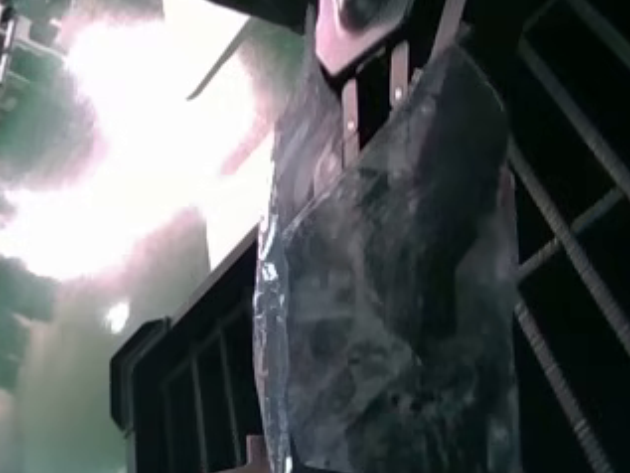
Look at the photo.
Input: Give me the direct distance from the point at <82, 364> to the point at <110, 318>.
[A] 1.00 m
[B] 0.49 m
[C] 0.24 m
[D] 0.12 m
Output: [C]
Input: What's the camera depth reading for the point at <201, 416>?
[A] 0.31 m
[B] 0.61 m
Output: [B]
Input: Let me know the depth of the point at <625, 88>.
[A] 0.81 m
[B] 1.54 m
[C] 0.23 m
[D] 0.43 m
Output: [D]
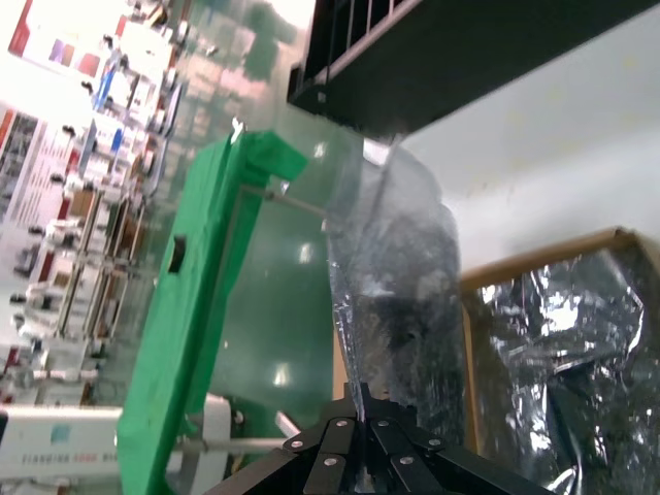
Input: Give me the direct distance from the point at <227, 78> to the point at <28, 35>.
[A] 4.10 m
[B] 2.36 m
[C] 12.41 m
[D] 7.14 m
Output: [A]
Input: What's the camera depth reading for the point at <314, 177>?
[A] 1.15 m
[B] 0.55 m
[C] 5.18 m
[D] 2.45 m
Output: [D]
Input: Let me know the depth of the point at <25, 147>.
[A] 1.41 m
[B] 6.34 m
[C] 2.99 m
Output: [B]
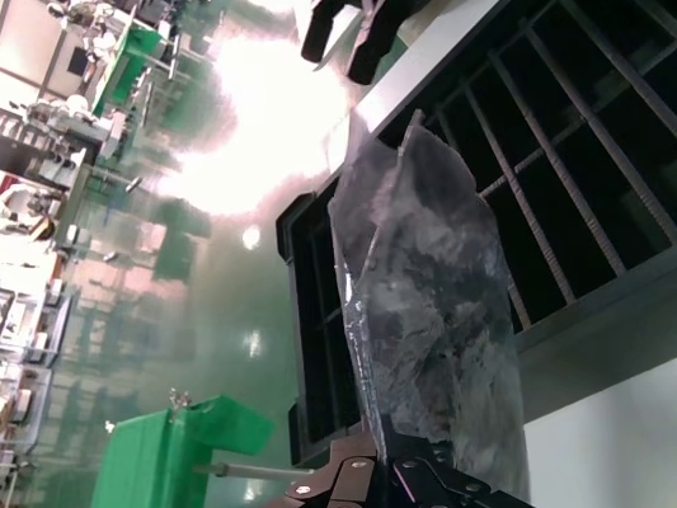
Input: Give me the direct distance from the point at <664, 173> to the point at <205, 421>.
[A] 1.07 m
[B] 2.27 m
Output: [A]
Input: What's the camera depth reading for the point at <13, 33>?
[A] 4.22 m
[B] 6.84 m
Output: [B]
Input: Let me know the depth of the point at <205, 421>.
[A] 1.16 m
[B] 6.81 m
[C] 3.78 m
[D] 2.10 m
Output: [A]
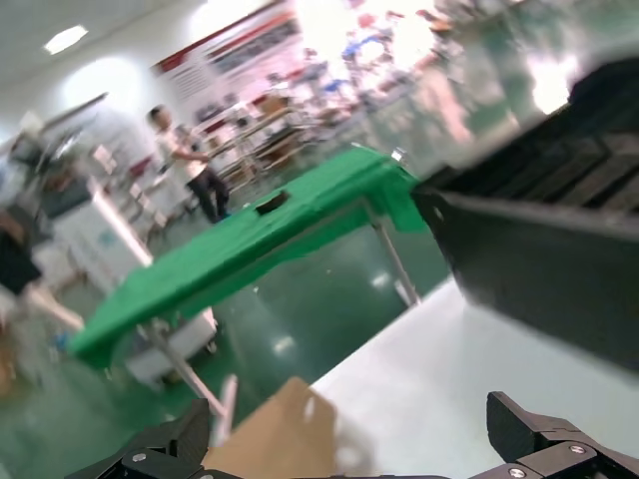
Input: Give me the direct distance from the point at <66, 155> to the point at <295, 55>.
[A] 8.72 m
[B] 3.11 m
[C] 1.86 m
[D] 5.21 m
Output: [D]
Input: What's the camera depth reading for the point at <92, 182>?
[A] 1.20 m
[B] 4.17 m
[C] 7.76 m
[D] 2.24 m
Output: [D]
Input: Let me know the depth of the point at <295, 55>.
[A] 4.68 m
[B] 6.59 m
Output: [B]
